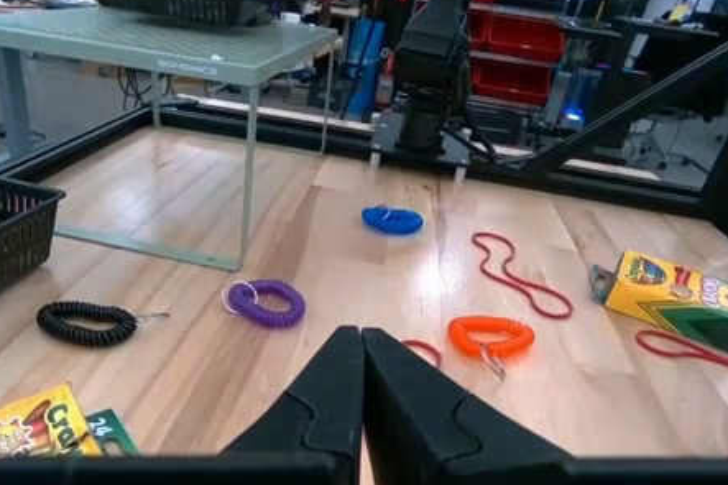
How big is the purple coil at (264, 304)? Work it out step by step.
True span: about 5.3 cm
Endpoints: (229, 304), (304, 304)
Span in the image = 304 - 229 = 75 px
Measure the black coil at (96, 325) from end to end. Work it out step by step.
True span: about 6.1 cm
Endpoints: (36, 316), (134, 332)
Span in the image = sqrt((134 - 36)^2 + (332 - 316)^2) = 99 px
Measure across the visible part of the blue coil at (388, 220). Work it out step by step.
True span: about 5.8 cm
Endpoints: (361, 216), (421, 225)
Span in the image = sqrt((421 - 361)^2 + (225 - 216)^2) = 61 px
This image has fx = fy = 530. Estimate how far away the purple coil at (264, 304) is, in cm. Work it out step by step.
Distance from the camera = focal length * true span / span in the image = 530 * 5.3 / 75 = 37.5 cm
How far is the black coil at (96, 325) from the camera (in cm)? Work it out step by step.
Distance from the camera = focal length * true span / span in the image = 530 * 6.1 / 99 = 32.7 cm
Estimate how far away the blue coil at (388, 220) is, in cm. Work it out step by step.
Distance from the camera = focal length * true span / span in the image = 530 * 5.8 / 61 = 50.4 cm
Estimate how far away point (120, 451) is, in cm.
25.4
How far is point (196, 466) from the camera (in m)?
0.035
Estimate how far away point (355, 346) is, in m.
0.094
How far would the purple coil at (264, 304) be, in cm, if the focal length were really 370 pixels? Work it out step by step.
Distance from the camera = focal length * true span / span in the image = 370 * 5.3 / 75 = 26.1 cm
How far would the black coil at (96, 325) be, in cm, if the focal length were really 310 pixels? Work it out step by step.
Distance from the camera = focal length * true span / span in the image = 310 * 6.1 / 99 = 19.1 cm
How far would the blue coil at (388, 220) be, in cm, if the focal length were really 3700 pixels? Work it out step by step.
Distance from the camera = focal length * true span / span in the image = 3700 * 5.8 / 61 = 351.8 cm
